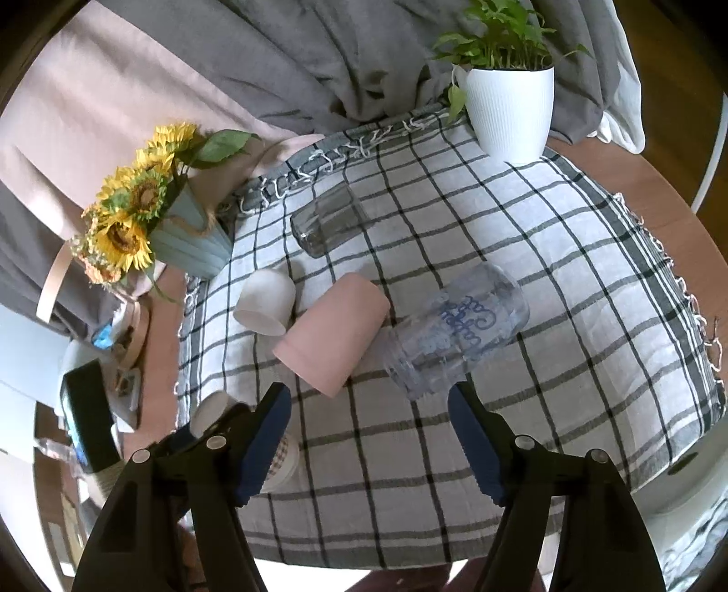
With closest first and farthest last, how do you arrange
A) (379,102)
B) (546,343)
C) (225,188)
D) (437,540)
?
(437,540), (546,343), (379,102), (225,188)

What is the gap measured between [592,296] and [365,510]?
0.309 m

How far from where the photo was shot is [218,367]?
357 millimetres

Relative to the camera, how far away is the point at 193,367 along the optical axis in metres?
0.379

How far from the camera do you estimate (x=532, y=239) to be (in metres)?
0.274

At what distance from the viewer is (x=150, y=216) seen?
25.5 centimetres

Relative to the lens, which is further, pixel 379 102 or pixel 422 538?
pixel 379 102

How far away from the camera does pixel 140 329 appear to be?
19.03 inches

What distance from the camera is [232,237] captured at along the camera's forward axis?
0.487 metres

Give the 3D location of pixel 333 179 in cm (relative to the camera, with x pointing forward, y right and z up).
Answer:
(44.8, -6.0, 23.2)

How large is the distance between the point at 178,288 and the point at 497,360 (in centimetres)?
61.5

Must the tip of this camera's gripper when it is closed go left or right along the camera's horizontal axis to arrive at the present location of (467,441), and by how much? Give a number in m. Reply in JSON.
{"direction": "right", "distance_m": 0.034}

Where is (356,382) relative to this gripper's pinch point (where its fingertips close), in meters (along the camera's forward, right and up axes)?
(0.150, -0.012, -0.034)

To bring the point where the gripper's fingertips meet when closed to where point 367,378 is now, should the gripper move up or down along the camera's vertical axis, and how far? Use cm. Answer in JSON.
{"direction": "down", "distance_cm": 2.9}

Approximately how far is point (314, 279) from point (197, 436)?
0.238 meters

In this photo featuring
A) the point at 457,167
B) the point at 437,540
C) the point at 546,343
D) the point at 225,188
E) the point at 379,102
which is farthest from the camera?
the point at 225,188

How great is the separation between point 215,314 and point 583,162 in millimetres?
647

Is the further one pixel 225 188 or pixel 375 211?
pixel 225 188

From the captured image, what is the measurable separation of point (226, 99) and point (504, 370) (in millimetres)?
620

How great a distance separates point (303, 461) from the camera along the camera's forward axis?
258 millimetres

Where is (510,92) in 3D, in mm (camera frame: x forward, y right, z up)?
(225, 170, 263)

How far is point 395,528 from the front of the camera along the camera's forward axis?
199 millimetres

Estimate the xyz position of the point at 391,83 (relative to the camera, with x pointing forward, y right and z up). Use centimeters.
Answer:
(33.9, 3.8, 37.1)

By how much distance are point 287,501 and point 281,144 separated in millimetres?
598

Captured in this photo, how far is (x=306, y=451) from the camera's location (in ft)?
0.862

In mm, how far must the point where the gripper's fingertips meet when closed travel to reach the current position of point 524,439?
75

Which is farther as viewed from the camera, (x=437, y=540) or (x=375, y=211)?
(x=375, y=211)
